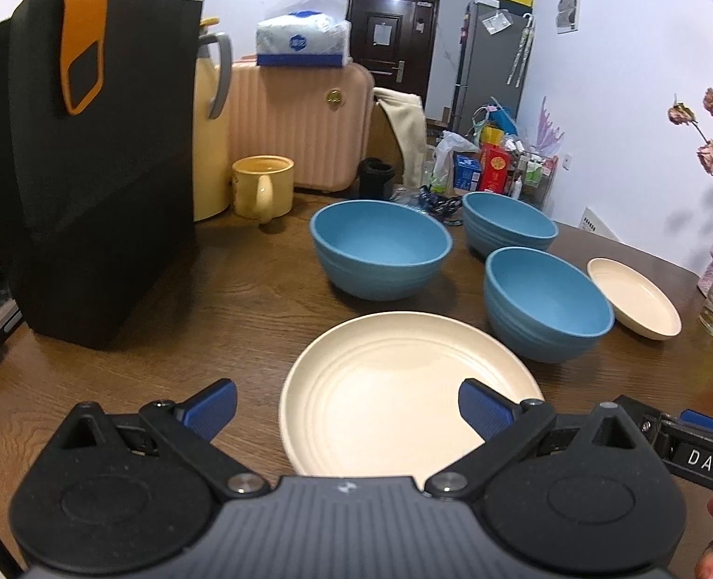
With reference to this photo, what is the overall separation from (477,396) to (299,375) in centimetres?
16.5

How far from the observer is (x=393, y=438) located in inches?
9.48

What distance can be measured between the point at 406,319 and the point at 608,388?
9.84 inches

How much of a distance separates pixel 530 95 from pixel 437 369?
2.917 metres

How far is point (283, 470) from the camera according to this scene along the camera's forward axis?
0.216 meters

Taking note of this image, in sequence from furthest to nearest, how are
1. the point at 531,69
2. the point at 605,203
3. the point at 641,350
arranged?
1. the point at 531,69
2. the point at 605,203
3. the point at 641,350

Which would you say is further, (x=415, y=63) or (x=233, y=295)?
(x=415, y=63)

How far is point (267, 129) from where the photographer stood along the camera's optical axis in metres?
0.540

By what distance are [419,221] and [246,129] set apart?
35.9 centimetres

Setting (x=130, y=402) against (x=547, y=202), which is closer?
(x=130, y=402)

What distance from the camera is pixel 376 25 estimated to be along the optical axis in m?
3.705

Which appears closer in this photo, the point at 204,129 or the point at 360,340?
the point at 360,340

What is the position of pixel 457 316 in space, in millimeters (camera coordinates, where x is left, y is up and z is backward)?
(-113, -30, -375)

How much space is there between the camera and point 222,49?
351mm

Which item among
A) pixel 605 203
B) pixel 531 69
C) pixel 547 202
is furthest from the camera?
pixel 531 69

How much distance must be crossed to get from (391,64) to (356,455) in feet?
16.347

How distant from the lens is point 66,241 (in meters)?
0.208

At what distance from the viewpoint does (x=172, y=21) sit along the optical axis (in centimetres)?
24.8

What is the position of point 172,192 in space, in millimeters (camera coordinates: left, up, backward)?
(228, 122, -376)

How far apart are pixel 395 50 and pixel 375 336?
489.4 centimetres

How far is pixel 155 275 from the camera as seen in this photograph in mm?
370

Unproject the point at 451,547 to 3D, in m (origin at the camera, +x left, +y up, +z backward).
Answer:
(-0.015, -0.039, -0.041)

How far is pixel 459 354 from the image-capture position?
305 mm
